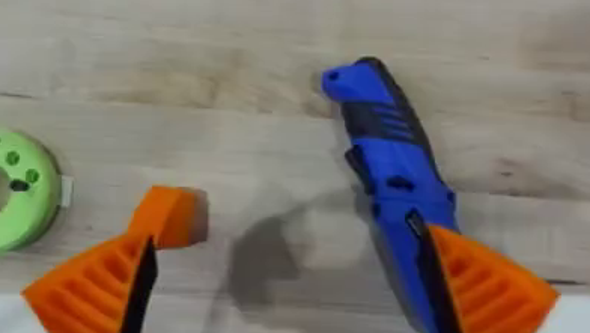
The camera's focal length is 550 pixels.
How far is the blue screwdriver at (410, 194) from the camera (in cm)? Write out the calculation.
True size ~ 5.1 cm
Opposite edges: (370, 209), (445, 182)
Size in the image = sqrt((445 - 370)**2 + (209 - 182)**2) = 80 px
Depth = focal length * true size / size in the image = 550 * 5.1 / 80 = 35.1 cm
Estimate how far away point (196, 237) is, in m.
0.396
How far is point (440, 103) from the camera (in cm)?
39.4
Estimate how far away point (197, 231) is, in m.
0.397
